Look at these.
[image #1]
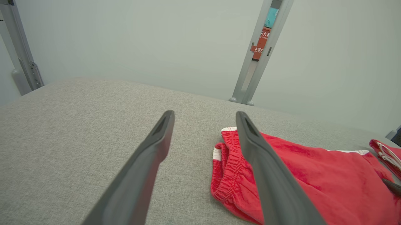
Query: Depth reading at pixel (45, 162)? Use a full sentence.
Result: Along the camera's viewing axis, pixel (45, 162) is 19.3 cm out.
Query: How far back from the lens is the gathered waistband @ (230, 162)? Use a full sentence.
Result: In this image, the depth of the gathered waistband @ (230, 162) is roughly 19.3 cm.
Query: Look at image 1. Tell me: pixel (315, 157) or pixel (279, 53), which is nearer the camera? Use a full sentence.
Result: Between pixel (315, 157) and pixel (279, 53), the one that comes first in depth is pixel (315, 157).
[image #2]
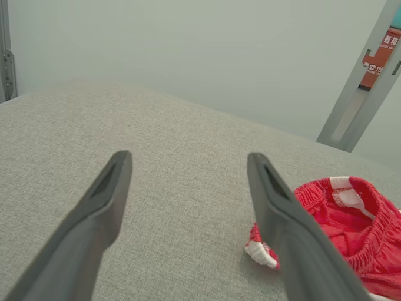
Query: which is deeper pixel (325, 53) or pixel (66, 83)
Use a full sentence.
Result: In terms of distance to the camera, between pixel (325, 53) and pixel (66, 83) the larger belongs to pixel (325, 53).
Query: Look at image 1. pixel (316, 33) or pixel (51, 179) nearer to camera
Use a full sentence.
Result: In the comparison between pixel (316, 33) and pixel (51, 179), the closer to the camera is pixel (51, 179).
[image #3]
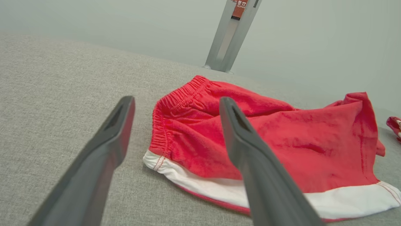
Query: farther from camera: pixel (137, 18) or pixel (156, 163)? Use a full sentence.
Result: Checking pixel (137, 18) against pixel (156, 163), the farther from the camera turns out to be pixel (137, 18).
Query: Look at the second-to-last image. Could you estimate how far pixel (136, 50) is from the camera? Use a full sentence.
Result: The z-distance from the camera to pixel (136, 50) is 78.1 cm.
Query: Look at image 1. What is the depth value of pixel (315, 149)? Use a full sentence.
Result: The scene depth at pixel (315, 149) is 27.4 cm.
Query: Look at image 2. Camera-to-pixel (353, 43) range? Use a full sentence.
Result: Measured from the camera, pixel (353, 43) is 67.4 cm away.
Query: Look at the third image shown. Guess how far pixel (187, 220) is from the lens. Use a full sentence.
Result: Measured from the camera, pixel (187, 220) is 18.6 cm away.
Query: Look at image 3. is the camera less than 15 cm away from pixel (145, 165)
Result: No.
